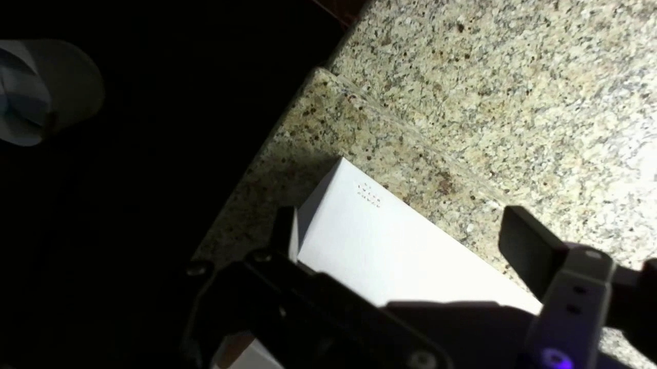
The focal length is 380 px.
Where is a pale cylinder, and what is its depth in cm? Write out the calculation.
Pixel: (74, 89)
Edges: (52, 39), (52, 135)
Apparent size = 135 − 39 = 96 px
Physical size ≈ 38.1 cm
Distance = focal length × physical size ÷ apparent size = 380 × 38.1 ÷ 96 = 150.8 cm
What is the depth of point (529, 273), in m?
0.138
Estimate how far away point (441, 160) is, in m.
0.518
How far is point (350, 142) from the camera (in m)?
0.526
